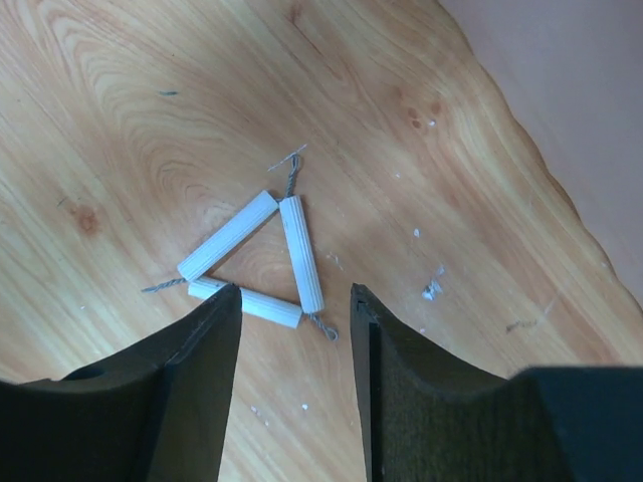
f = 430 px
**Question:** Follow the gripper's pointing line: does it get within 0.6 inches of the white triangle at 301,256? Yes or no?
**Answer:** no

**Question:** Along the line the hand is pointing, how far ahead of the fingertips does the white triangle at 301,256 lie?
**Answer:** ~43 millimetres

